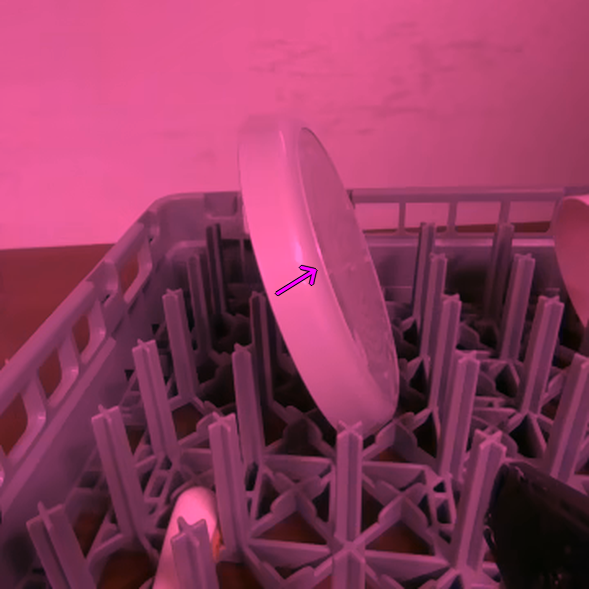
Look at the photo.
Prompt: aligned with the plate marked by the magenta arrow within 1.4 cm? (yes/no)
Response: no

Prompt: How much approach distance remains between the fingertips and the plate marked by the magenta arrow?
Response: around 12.8 cm

